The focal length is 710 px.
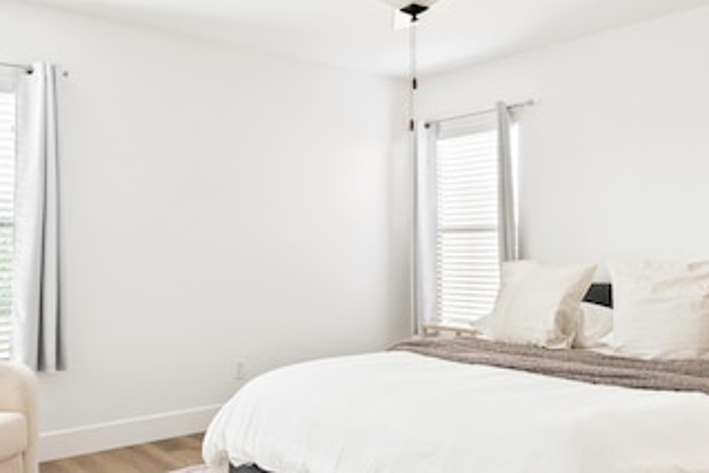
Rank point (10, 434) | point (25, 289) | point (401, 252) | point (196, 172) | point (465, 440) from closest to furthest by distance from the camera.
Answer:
1. point (465, 440)
2. point (10, 434)
3. point (25, 289)
4. point (196, 172)
5. point (401, 252)

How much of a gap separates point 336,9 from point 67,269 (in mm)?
2189

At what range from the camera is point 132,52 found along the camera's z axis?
4.62 meters

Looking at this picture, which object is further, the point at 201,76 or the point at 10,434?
the point at 201,76

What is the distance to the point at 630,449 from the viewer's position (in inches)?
80.0

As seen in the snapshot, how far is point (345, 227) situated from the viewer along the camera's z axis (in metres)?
5.63

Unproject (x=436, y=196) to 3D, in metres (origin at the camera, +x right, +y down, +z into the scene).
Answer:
(0.67, -0.31, 5.68)

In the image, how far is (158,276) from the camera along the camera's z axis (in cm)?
465

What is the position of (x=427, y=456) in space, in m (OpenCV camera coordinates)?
(0.25, 0.74, 2.29)

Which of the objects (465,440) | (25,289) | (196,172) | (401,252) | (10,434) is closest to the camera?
(465,440)

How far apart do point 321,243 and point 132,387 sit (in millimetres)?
1760

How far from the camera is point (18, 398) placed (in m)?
3.40

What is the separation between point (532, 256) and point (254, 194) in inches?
79.6

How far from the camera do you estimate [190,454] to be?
4195 mm

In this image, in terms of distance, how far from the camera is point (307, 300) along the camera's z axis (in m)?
5.37

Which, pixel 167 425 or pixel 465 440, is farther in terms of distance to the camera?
pixel 167 425

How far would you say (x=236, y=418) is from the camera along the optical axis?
327 centimetres

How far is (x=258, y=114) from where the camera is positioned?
5173 mm

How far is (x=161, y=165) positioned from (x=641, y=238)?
3.09 meters

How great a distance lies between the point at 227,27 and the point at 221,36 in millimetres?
208

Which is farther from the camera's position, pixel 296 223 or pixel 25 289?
pixel 296 223

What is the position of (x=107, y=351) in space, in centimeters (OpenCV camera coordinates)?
(-152, 73, 442)

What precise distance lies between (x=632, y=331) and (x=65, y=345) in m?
3.17
